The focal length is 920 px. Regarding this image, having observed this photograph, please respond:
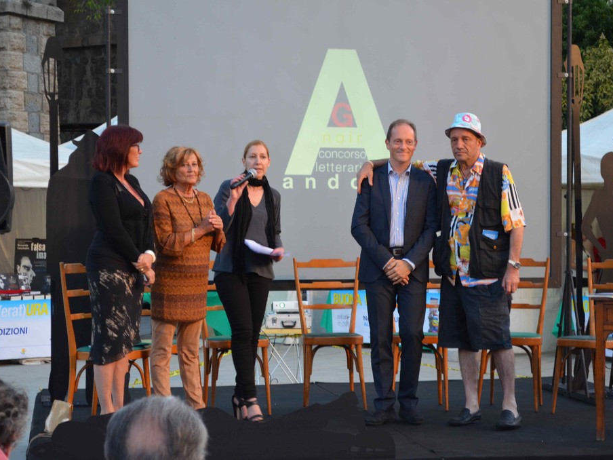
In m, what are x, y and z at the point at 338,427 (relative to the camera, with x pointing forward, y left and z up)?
(4.51, -0.15, -0.96)

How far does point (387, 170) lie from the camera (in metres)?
5.28

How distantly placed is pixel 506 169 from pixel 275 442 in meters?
1.93

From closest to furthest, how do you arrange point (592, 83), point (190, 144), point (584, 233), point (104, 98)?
point (190, 144) → point (584, 233) → point (592, 83) → point (104, 98)

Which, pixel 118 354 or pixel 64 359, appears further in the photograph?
pixel 64 359

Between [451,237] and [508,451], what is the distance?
1277mm

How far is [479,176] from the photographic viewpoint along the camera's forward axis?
5.06 m

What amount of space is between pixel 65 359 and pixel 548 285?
3.29 metres

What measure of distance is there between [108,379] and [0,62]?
13.6 meters

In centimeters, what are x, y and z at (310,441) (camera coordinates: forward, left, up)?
(441, -2, -101)

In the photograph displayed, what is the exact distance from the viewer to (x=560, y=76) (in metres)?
6.69

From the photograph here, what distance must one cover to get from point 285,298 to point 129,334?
233 inches

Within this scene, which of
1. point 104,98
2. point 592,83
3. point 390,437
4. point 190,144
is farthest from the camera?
point 104,98

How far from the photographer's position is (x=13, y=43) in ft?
55.6

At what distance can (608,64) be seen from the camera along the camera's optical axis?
16352 mm

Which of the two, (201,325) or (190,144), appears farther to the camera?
(190,144)

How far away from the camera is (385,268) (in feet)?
16.8

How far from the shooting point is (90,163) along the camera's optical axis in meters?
6.18

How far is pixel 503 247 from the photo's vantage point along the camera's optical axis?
5058 millimetres

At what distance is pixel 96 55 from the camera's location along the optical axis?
21.1 meters

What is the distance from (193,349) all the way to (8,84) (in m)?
13.1

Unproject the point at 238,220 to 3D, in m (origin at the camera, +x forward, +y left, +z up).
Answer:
(5.11, 0.38, 0.05)

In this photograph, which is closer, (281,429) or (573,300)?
(281,429)
